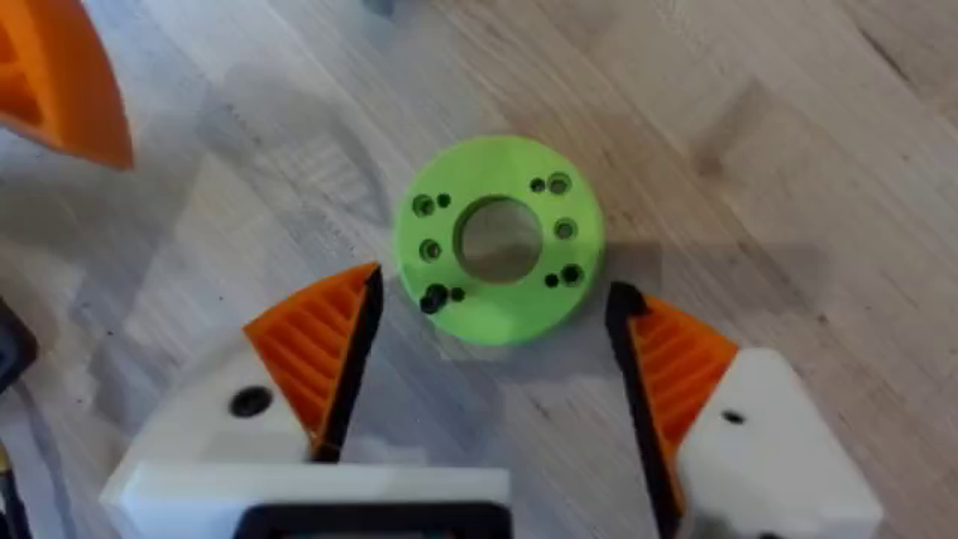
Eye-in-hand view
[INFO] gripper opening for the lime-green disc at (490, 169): 0.083 m
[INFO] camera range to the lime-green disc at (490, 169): 0.226 m
